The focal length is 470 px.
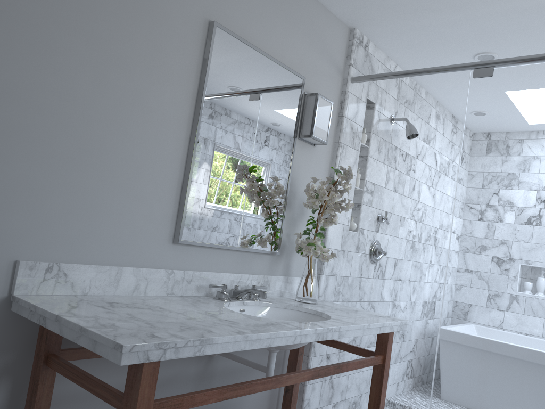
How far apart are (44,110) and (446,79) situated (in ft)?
20.7

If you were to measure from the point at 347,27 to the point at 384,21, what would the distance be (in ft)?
0.77

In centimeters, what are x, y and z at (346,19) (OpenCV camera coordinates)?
(45, -111, 284)

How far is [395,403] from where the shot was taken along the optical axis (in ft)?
16.8

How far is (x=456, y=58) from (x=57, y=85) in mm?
2564

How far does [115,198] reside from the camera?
5.82ft

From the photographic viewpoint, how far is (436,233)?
20.5 feet

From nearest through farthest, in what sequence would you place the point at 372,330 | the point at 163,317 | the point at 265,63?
the point at 163,317 → the point at 372,330 → the point at 265,63

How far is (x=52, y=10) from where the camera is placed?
1.55m

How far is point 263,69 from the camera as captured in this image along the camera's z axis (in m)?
2.32

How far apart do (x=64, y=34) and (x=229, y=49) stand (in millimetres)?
756

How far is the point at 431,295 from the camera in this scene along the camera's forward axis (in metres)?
5.91

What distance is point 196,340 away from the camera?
1276 mm

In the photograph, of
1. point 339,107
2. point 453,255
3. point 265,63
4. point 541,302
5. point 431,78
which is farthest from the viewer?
point 431,78

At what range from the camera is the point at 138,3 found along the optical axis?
70.5 inches

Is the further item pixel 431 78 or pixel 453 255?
pixel 431 78

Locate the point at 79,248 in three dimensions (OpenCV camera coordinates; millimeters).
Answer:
(-685, 158, 1676)

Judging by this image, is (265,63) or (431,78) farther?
(431,78)

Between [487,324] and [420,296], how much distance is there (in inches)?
35.3

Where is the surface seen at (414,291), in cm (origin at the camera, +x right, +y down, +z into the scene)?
(173, 106, 574)

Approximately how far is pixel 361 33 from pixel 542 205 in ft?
14.7

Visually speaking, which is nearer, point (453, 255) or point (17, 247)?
point (17, 247)

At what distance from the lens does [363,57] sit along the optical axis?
302cm
